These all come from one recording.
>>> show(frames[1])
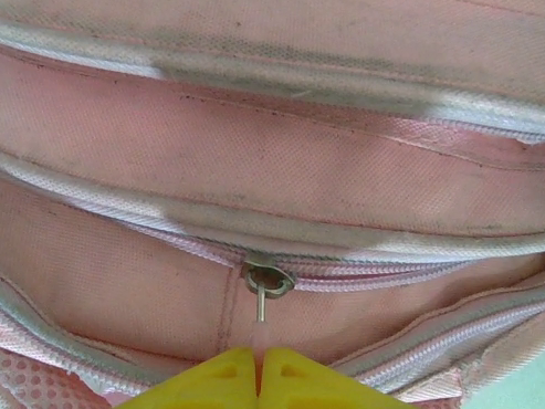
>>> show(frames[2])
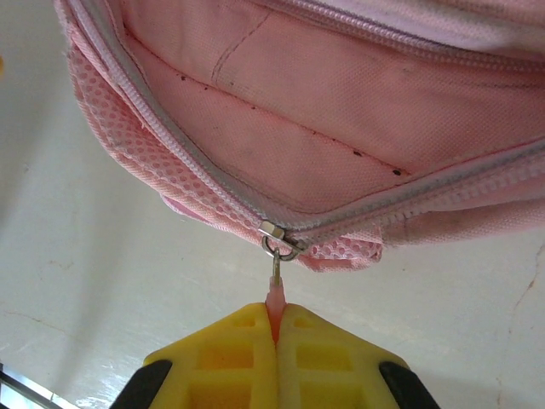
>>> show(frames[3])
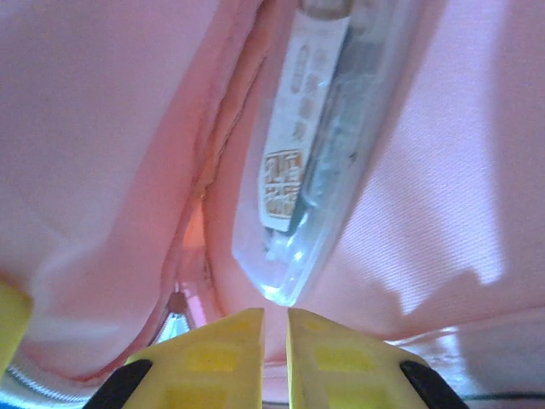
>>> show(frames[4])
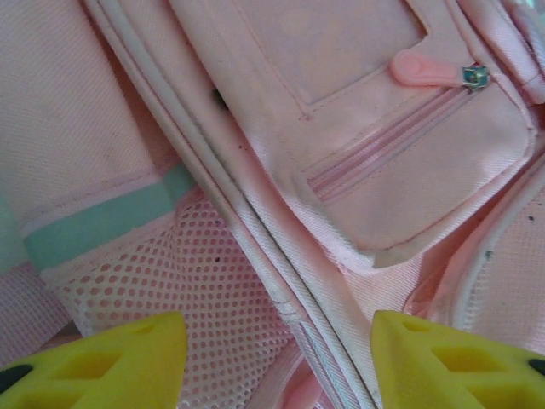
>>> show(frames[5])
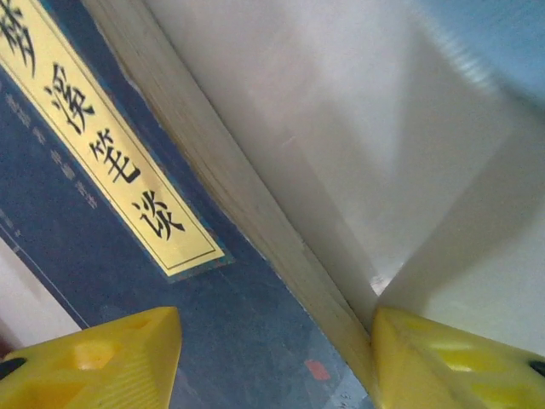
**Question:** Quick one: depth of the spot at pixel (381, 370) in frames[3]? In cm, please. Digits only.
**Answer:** 6.1

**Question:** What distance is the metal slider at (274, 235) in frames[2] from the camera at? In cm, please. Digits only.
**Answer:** 11.1

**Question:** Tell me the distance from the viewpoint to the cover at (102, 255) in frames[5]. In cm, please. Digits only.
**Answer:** 11.7

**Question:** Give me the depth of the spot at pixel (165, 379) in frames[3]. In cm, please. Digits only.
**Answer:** 5.9

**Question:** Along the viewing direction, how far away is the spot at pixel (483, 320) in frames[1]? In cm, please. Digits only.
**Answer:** 11.7

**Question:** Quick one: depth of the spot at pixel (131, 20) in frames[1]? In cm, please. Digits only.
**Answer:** 9.1

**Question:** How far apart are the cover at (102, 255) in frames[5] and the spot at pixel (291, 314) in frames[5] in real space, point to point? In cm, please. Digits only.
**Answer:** 7.3

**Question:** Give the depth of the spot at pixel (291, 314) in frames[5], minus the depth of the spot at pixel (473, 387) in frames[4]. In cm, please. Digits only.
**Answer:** 2.8

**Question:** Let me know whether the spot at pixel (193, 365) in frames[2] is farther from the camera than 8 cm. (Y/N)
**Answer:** N.

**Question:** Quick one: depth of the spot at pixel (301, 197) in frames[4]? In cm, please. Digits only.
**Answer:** 10.6

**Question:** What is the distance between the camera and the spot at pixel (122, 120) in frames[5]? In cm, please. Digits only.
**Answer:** 8.0

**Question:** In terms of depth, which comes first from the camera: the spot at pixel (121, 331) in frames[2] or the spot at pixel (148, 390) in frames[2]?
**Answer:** spot at pixel (148, 390) in frames[2]

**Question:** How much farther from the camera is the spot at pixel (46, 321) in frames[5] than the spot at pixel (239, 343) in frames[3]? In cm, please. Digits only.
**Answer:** 12.2

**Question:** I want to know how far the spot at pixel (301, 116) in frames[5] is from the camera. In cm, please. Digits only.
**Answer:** 7.5

